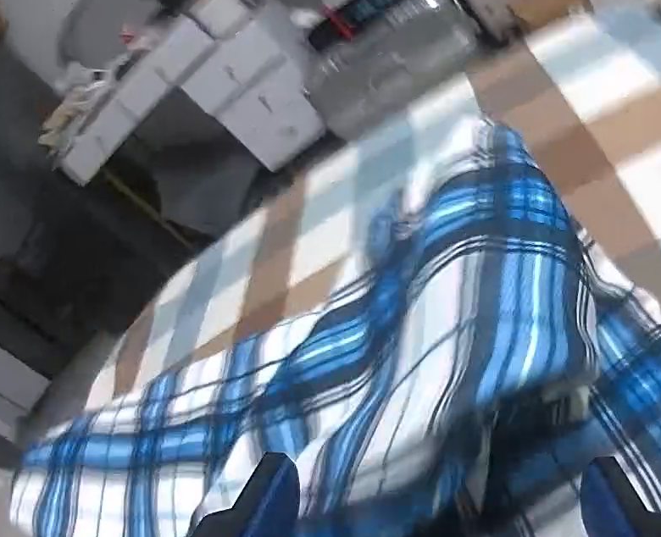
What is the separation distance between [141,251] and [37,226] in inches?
18.87

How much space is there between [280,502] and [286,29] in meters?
1.63

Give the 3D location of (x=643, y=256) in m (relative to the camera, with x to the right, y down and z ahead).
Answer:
(0.144, -0.008, 0.212)

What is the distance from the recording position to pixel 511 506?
0.17 meters

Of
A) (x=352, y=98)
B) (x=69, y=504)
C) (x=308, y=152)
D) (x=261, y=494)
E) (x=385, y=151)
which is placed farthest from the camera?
(x=308, y=152)

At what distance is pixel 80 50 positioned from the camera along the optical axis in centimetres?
175.8

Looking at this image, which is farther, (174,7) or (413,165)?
(174,7)

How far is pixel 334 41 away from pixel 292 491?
139.0 cm

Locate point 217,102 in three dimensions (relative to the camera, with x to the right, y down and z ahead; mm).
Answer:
(-371, -520, 1574)

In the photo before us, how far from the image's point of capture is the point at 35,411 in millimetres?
2593

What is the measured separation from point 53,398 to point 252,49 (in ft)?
6.56

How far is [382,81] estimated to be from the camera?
127.5cm

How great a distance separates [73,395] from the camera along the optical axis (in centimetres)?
216.3

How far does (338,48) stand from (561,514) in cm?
129.6

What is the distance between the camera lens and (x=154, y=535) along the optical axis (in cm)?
29.2

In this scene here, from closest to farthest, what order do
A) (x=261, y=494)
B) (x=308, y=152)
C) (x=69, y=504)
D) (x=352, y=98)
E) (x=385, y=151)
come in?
(x=261, y=494), (x=69, y=504), (x=385, y=151), (x=352, y=98), (x=308, y=152)

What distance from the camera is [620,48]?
333mm

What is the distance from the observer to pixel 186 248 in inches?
80.06

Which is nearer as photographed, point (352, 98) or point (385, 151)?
point (385, 151)

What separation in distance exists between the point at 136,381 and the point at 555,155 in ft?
1.51

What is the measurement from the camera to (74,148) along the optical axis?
5.482ft

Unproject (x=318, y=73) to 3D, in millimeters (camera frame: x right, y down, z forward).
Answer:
(-49, -508, 1309)
